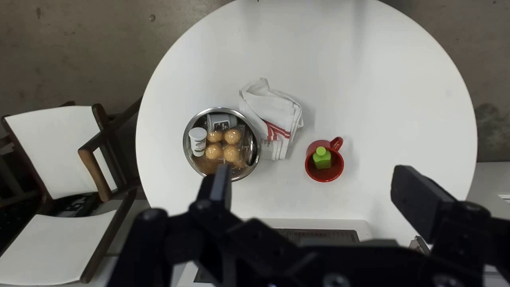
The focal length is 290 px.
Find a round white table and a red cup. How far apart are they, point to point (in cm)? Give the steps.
Round white table: at (383, 96), depth: about 72.5 cm
Red cup: at (324, 175), depth: about 73.6 cm
Offset in the image plane: about 24.3 cm
Depth offset = 73.6 - 72.5 = 1.1 cm
Total distance = sqrt(offset in the image plane^2 + depth offset^2) = sqrt(24.3^2 + 1.1^2) = 24.3 cm
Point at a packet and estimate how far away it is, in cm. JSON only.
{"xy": [246, 143], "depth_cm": 74.3}
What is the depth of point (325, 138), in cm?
78.0
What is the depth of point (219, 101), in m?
0.782
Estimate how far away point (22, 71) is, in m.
1.662
